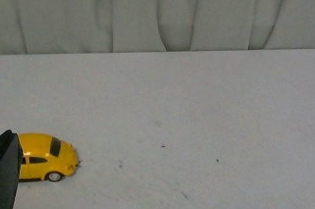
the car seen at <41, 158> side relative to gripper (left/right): Left
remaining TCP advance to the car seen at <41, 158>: 17.9 cm
